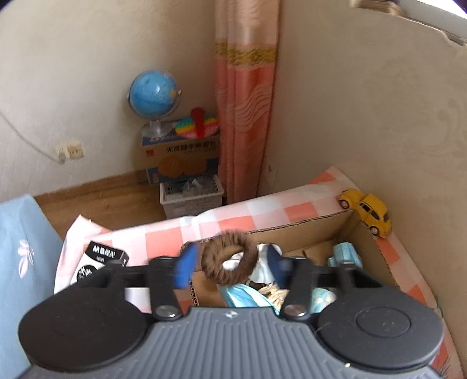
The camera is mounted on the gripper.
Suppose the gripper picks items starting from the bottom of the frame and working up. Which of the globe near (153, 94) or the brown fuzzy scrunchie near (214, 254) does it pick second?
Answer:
The globe
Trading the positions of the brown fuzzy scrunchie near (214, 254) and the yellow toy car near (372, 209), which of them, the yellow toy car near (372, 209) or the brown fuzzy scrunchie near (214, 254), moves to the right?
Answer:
The brown fuzzy scrunchie
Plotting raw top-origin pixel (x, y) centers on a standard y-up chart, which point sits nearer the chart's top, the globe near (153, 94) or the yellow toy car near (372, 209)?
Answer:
The yellow toy car
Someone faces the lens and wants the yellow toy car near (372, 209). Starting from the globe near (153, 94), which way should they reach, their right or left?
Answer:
Left
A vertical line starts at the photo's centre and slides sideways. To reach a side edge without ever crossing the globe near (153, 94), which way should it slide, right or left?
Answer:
Right
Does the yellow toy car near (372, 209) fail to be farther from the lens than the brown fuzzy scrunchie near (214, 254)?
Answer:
No
